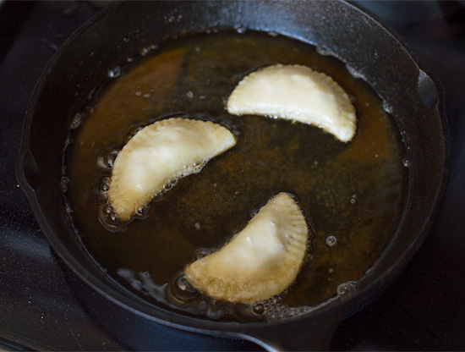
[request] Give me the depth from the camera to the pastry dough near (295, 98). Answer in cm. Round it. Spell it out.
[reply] fifty centimetres
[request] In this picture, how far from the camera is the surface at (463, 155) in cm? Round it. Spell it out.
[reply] fifty centimetres
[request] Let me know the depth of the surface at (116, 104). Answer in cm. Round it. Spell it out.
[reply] fifty-one centimetres
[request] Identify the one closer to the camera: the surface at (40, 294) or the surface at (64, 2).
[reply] the surface at (40, 294)
